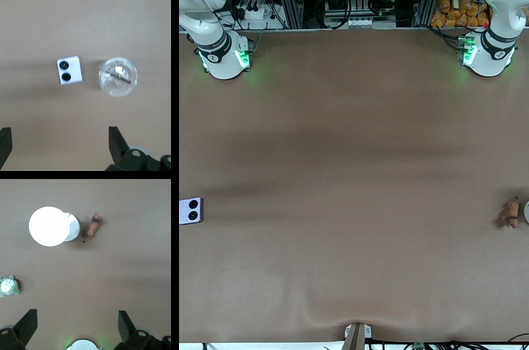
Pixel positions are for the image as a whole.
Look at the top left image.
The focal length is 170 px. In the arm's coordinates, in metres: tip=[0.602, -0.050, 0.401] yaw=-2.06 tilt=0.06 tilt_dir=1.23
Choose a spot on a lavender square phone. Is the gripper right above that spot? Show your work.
Lavender square phone: pixel (70, 70)
Spot straight below the gripper: (73, 72)
Offset right in the picture: about -0.011 m
Offset up in the picture: about 0.006 m
Picture right, in the arm's axes = (cos(yaw), sin(yaw)) = (cos(-2.06), sin(-2.06)) = (-0.470, -0.883)
Picture up, in the arm's axes = (-sin(yaw), cos(yaw)) = (0.883, -0.470)
Move = offset right * picture right + offset up * picture up = -0.011 * (-0.470, -0.883) + 0.006 * (0.883, -0.470) = (0.010, 0.007) m
New position = tip + move = (0.602, -0.050) + (0.010, 0.007) = (0.612, -0.043) m
Length of the move = sqrt(0.010^2 + 0.007^2) = 0.012 m
Lined up (within 0.02 m)? 0.012 < 0.02, so yes
